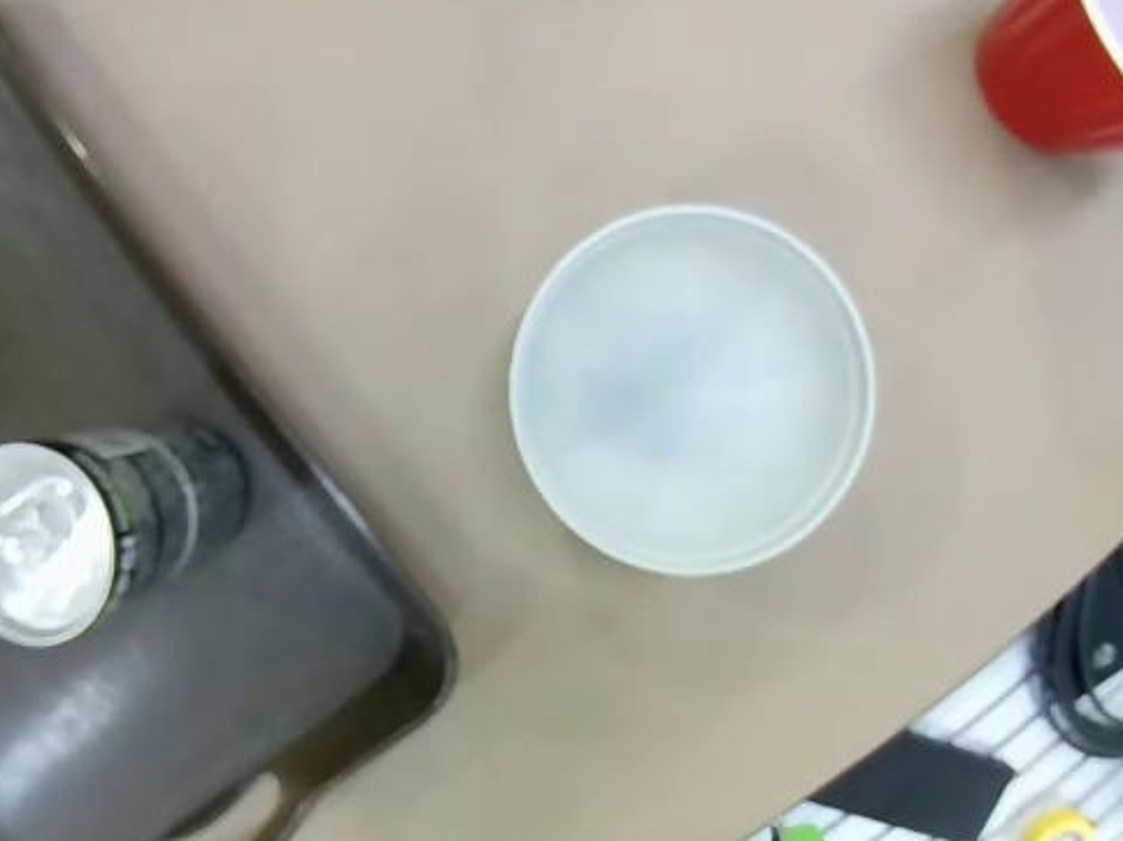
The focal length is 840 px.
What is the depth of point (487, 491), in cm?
30.2
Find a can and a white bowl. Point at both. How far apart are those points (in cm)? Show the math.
Can: pixel (63, 528), depth ≈ 19.1 cm
White bowl: pixel (694, 384), depth ≈ 29.1 cm
Offset across the image ≈ 18.6 cm
Depth offset = 29.1 - 19.1 = 10.0 cm
Distance = √(offset across the image² + depth offset²) = √(18.6² + 10.0²) = 21.1 cm
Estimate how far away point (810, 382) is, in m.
0.29
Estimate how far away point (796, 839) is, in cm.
12.1
